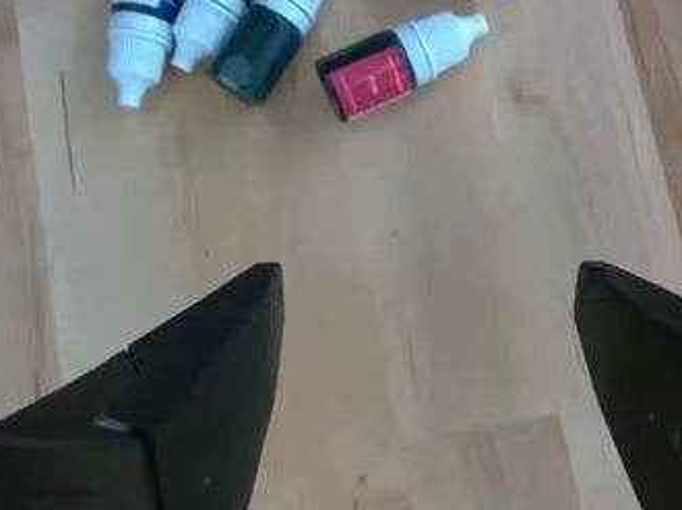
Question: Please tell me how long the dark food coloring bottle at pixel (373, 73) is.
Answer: 0.05 m

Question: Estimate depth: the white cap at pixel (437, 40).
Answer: 0.18 m

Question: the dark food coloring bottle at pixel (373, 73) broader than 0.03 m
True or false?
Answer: false

